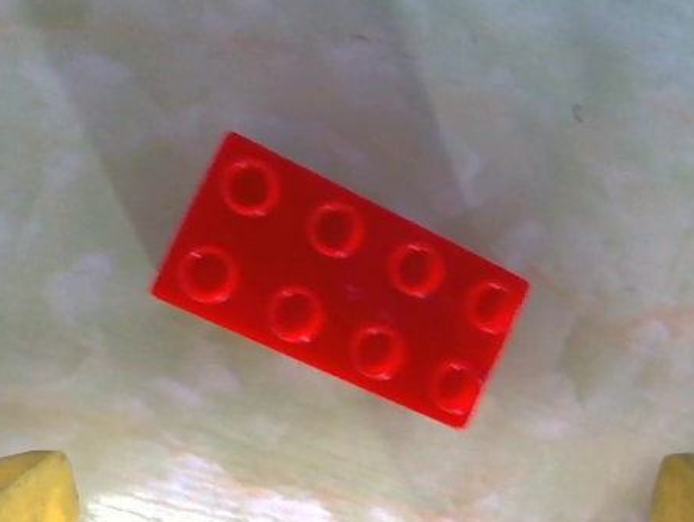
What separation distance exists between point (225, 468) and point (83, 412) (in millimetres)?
31

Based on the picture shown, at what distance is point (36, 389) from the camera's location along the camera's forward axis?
4.72 inches

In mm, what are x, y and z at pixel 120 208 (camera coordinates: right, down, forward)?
(-45, -10, 121)

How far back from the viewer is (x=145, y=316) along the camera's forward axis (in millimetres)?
123

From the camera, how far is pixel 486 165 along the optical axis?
133mm

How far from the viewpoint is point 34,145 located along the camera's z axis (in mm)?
117

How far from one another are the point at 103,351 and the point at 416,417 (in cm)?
6.7

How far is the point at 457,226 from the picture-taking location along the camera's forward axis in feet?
0.44

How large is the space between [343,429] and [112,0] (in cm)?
9.9

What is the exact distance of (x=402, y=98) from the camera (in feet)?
0.42

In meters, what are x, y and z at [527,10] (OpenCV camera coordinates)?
(0.040, -0.055, 0.133)

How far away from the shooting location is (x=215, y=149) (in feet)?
0.40

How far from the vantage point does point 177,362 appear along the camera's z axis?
0.12 metres

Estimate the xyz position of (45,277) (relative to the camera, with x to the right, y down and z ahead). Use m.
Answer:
(-0.059, 0.003, 0.119)

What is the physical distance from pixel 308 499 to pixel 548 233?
0.258 ft

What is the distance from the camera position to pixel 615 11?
5.37 inches

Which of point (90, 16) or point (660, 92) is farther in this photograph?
point (660, 92)

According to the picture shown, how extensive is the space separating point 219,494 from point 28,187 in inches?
2.86

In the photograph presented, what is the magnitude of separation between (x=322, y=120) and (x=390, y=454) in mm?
73

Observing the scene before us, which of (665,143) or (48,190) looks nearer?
(48,190)
